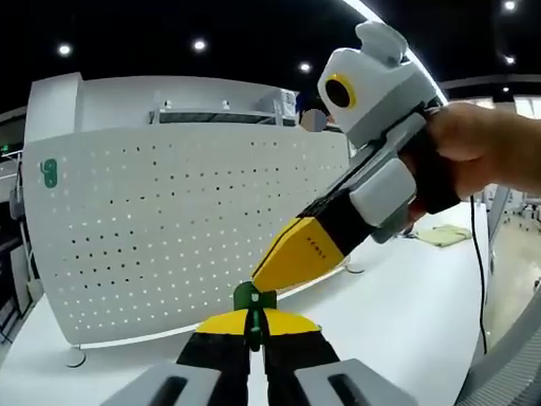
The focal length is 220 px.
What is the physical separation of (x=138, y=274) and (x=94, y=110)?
2799 millimetres

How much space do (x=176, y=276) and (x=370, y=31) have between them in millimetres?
404

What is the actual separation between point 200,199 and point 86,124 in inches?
107.92

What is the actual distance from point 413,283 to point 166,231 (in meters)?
0.54

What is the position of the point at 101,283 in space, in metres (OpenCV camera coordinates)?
(-0.267, 0.131, 0.265)

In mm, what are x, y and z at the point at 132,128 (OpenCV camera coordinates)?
(-212, -118, 286)

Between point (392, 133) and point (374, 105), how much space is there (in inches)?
0.87

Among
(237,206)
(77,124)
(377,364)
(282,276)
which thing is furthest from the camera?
(77,124)

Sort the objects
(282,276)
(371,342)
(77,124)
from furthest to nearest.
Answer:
(77,124), (371,342), (282,276)

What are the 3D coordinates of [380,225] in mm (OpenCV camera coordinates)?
(53, 11, 97)

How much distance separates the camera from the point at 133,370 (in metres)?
0.22

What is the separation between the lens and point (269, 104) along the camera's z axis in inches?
114.84

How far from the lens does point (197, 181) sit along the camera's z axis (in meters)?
0.35

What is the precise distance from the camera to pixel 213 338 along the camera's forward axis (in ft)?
0.24

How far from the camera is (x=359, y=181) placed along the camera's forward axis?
0.10 meters

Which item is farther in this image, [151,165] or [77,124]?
[77,124]

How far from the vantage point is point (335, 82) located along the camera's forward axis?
0.13 m

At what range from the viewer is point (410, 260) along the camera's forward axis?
1.844ft

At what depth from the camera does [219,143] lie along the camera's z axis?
372mm

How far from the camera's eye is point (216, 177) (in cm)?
37.2

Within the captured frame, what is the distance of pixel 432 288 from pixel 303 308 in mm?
312

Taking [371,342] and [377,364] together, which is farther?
[371,342]

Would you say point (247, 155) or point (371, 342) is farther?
point (247, 155)
